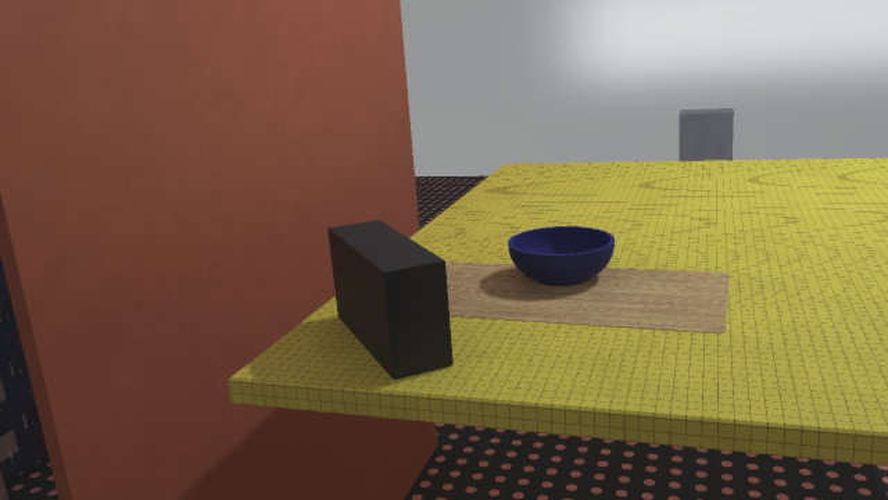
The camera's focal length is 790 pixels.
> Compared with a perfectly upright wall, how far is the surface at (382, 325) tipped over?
Approximately 0 deg.
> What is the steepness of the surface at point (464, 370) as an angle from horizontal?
Approximately 0 deg.
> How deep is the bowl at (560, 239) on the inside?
Approximately 42 mm.
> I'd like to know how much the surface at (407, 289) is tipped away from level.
Approximately 90 deg.
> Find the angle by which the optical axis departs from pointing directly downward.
Approximately 74 deg.
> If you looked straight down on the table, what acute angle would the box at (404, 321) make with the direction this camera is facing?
Approximately 22 deg.
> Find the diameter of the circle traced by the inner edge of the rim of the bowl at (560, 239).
Approximately 126 mm.
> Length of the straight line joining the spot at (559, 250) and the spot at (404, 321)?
Approximately 377 mm.
